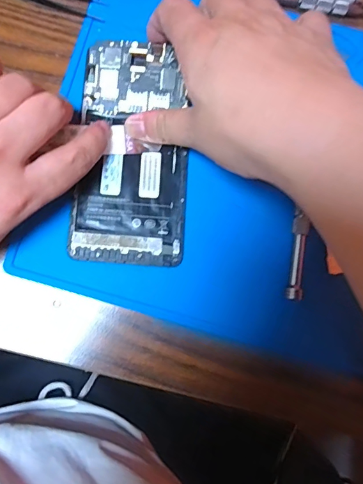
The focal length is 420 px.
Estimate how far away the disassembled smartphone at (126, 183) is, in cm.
27.5
